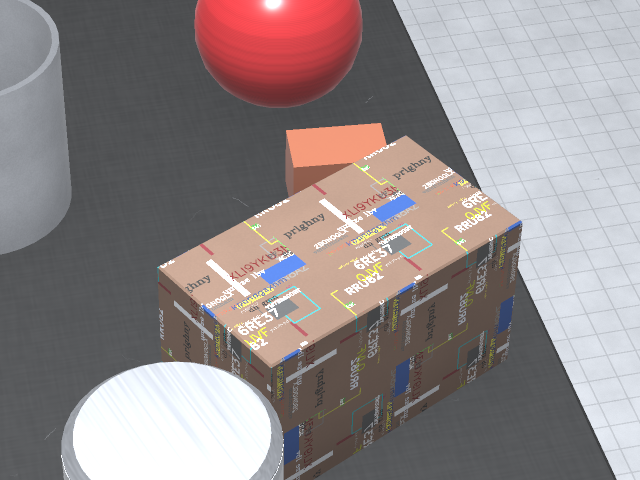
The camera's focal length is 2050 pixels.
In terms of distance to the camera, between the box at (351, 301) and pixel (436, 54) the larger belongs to pixel (436, 54).
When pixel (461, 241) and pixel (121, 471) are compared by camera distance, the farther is pixel (461, 241).
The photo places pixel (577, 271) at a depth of 206.3cm.
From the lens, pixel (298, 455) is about 79.4cm away.
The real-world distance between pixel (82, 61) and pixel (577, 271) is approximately 112.4cm.
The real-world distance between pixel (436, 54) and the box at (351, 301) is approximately 157.6cm.
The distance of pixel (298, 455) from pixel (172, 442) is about 12.4cm.
